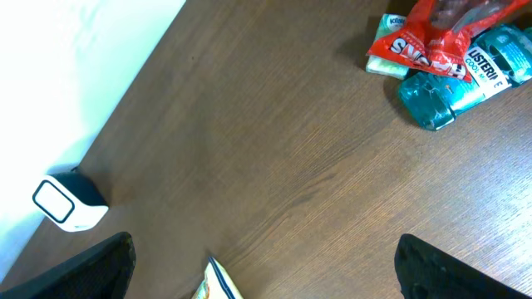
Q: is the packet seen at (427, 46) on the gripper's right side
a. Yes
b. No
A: a
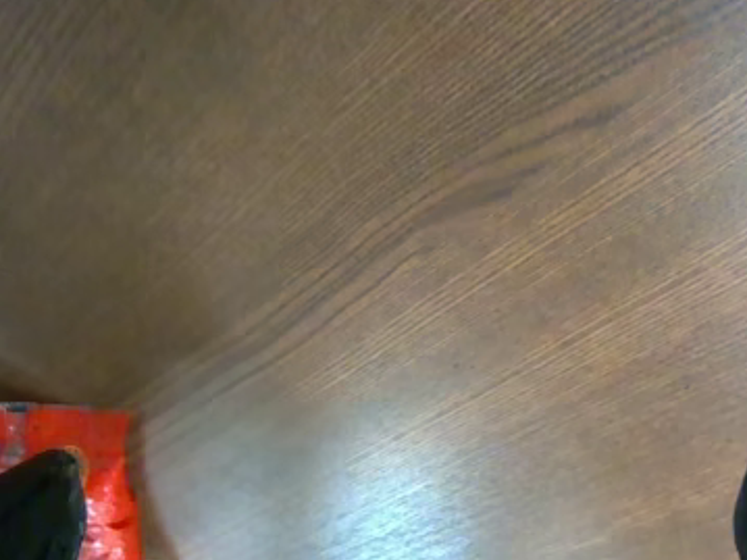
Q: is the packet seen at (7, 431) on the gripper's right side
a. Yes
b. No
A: b
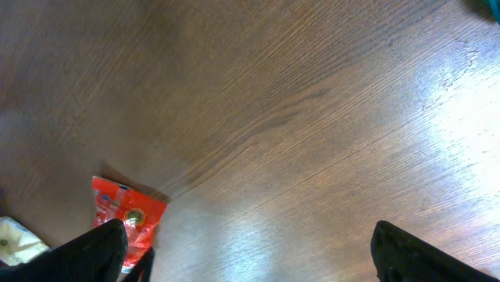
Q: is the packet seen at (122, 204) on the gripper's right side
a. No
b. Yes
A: a
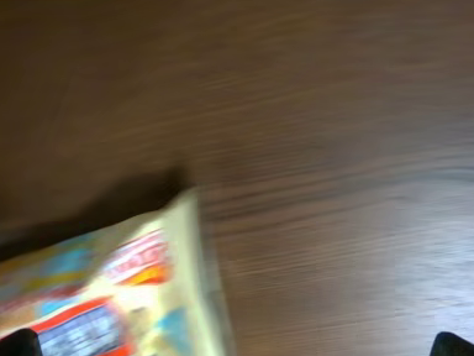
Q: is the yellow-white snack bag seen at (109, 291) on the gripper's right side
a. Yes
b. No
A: b
